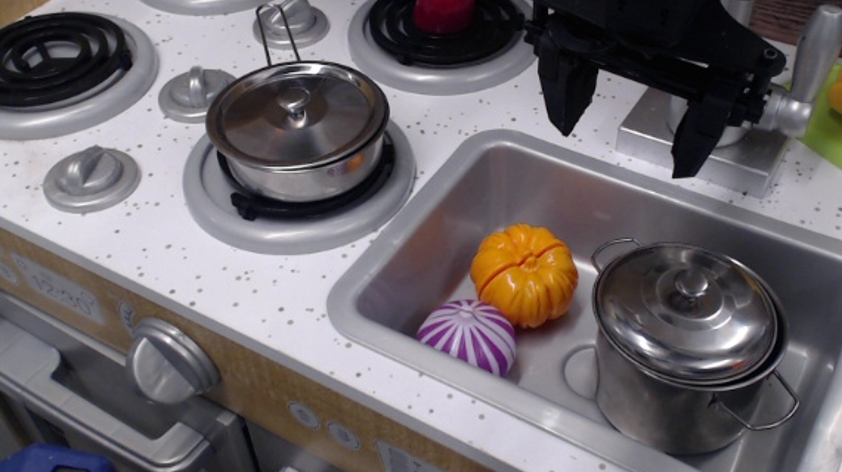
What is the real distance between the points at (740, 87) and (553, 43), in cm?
7.4
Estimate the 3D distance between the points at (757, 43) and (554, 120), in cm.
9.3
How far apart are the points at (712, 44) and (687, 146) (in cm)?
4.4
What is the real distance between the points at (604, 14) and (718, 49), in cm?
4.5
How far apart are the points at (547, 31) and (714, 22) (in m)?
0.065
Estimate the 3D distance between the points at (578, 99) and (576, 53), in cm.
3.2
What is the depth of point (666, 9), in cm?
31.8
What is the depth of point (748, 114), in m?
0.342
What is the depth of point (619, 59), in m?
0.356
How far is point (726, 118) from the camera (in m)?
0.341
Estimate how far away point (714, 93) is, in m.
0.337
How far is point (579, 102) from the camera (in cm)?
39.4
